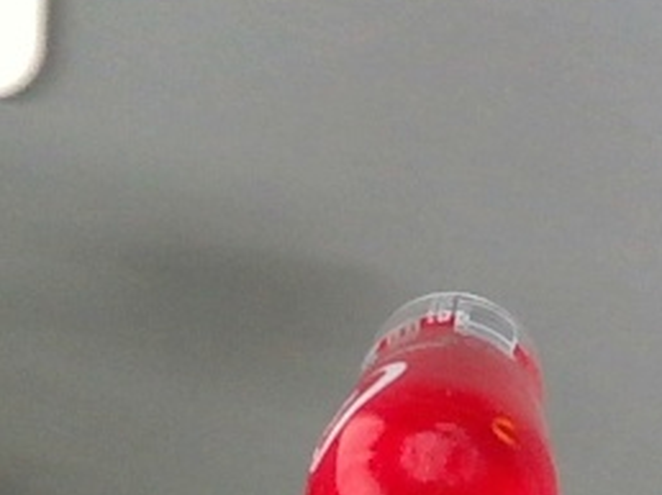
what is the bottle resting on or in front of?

the bottle is against a plain grey surface.

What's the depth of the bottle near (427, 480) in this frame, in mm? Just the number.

157

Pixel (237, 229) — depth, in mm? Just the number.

563

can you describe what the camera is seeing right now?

a shiny red bottle with some white markings pokes into view at the bottom, a bit right of centre. it's against a plain grey surface with a soft shadow to its left. part of a white object with a rounded corner shows in the top left.

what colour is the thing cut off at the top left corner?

white

